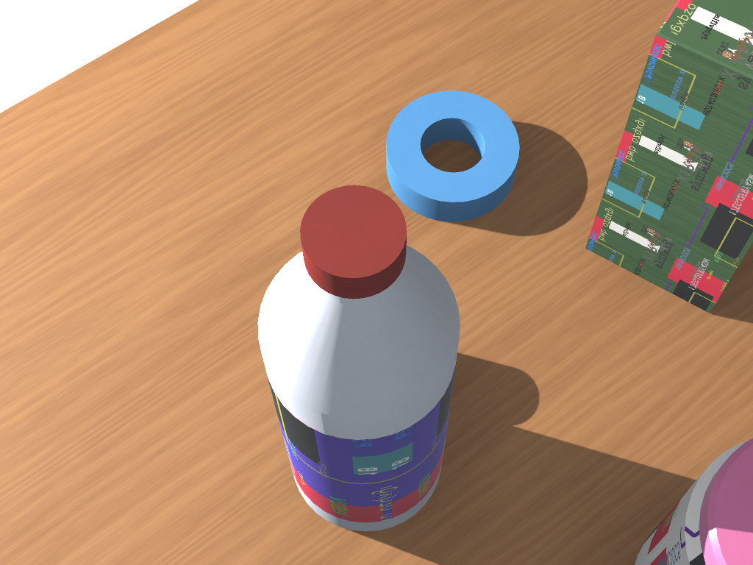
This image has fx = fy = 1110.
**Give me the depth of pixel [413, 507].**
47.1 centimeters

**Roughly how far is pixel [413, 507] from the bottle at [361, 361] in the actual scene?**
15.3 centimeters

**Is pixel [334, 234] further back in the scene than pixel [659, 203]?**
No

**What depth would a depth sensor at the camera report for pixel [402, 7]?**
60.9 centimeters

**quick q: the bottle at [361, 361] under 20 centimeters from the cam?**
No

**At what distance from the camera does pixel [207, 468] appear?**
49.3 centimeters

